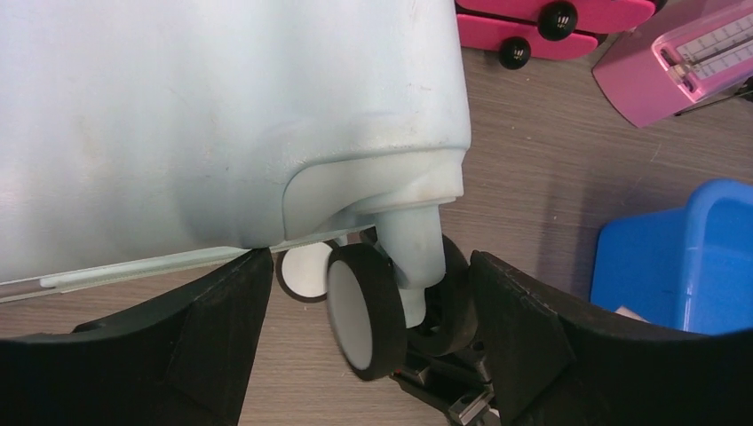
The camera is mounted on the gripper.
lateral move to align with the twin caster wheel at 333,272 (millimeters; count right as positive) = -15
